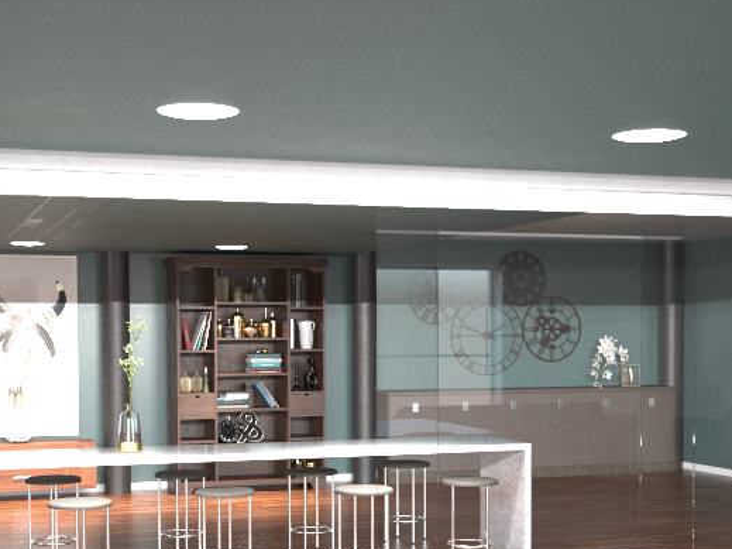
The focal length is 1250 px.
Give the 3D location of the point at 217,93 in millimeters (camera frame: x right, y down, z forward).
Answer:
(-421, -509, 3590)

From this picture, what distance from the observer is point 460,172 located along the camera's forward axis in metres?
5.26

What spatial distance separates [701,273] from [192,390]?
5.74m

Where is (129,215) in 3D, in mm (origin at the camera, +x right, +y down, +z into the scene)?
(-1369, -340, 7243)

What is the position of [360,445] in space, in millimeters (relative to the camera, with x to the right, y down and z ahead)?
(-32, 988, 7190)

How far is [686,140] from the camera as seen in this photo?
4.53 m

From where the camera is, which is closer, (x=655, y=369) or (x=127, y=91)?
(x=127, y=91)

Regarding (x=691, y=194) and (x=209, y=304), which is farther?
(x=209, y=304)

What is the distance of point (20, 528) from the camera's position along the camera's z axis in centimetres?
850

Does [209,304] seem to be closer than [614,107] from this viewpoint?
No

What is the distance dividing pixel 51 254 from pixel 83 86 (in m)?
7.25

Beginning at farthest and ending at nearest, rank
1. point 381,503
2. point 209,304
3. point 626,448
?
point 209,304 > point 626,448 > point 381,503

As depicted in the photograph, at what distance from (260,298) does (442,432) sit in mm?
5629

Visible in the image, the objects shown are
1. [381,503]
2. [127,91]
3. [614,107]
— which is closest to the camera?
[127,91]

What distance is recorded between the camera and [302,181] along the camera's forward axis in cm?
510

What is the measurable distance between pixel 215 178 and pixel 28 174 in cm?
72

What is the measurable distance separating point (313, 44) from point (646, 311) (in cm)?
308

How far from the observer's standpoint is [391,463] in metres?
5.21

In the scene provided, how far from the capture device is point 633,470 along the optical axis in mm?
5598

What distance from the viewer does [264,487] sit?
10775 millimetres

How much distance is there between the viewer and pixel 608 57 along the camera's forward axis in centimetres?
316

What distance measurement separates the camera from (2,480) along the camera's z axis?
9.90m

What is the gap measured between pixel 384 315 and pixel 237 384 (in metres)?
5.85
